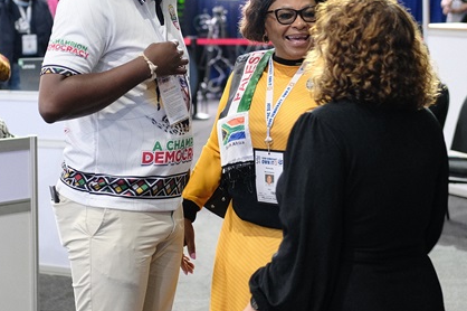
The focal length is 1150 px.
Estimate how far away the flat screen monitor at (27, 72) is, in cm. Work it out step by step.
Edges: (29, 57), (29, 91)
Physical span ~ 18.8 cm
Apparent span = 91 - 57 = 34 px
Depth = focal length * physical span / apparent span = 1150 * 18.8 / 34 = 635.9 cm
